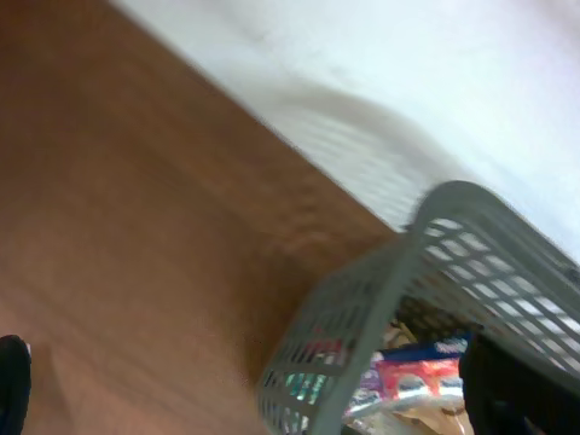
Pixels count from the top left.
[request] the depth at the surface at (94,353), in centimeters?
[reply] around 44.1 centimeters
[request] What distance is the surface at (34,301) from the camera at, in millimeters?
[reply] around 429 millimeters
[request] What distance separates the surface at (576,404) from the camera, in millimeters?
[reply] around 67 millimeters
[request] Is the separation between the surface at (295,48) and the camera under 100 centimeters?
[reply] yes
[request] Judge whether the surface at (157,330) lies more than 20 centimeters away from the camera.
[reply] yes
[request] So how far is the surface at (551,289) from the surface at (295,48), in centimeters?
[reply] around 37.5 centimeters
